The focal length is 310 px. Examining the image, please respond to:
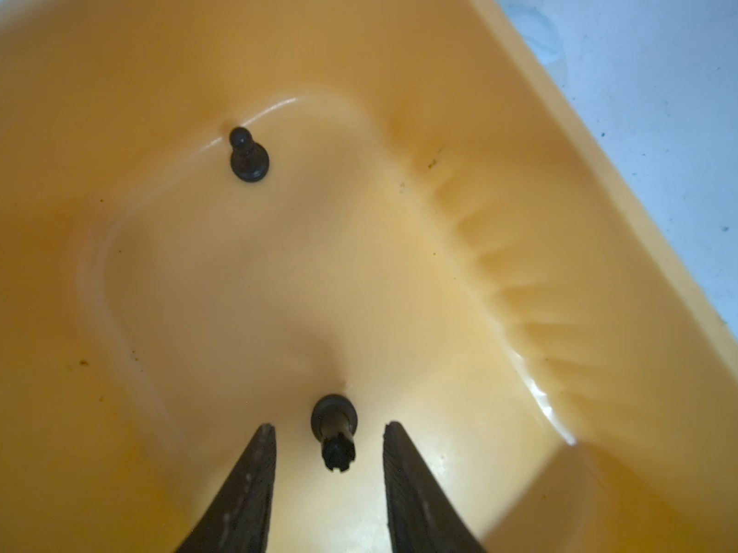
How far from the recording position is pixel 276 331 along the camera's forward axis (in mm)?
123

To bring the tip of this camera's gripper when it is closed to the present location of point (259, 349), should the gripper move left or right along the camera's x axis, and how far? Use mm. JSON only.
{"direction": "left", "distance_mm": 32}

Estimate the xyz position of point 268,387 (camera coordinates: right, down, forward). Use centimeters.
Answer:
(-4.0, 4.1, 12.1)

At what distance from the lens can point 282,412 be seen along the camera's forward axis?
0.12 m

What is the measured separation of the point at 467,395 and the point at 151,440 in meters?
0.12

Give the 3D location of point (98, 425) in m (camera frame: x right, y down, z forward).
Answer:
(-0.088, 0.046, 0.093)

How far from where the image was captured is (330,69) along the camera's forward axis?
12.4 centimetres

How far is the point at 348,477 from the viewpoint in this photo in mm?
124

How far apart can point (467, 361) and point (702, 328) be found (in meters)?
0.07

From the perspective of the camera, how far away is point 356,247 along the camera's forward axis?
0.13 metres

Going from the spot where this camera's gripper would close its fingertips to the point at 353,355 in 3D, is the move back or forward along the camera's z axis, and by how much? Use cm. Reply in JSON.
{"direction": "forward", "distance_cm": 3.4}

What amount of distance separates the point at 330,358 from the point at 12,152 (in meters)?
0.12

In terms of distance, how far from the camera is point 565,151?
8.3 centimetres

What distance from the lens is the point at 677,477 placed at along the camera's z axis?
4.52 inches

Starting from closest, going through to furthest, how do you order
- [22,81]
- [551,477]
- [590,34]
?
1. [22,81]
2. [551,477]
3. [590,34]

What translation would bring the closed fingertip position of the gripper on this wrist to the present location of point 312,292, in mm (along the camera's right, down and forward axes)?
(-11, -42, 32)

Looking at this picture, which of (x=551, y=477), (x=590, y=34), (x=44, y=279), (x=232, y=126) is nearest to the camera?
(x=44, y=279)

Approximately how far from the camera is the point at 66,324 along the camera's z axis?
97 mm

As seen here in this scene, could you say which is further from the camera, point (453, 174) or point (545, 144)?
point (453, 174)

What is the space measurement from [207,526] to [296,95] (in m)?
0.14

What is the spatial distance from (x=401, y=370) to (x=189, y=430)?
0.09 m

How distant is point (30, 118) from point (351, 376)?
0.409 ft

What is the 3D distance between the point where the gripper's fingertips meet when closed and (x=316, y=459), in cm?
3.5

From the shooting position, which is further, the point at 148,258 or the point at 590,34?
the point at 590,34

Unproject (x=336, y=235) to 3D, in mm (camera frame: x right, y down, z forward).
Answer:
(-14, -16, 131)

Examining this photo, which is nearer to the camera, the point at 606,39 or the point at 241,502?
the point at 241,502

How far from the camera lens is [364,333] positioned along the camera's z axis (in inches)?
5.12
